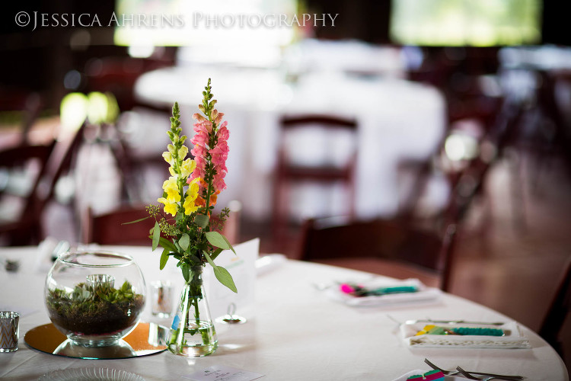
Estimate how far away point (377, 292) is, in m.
2.518
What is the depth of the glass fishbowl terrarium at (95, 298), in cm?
216.1
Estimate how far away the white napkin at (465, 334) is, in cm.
228.3
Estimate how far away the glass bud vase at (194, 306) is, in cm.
218.7
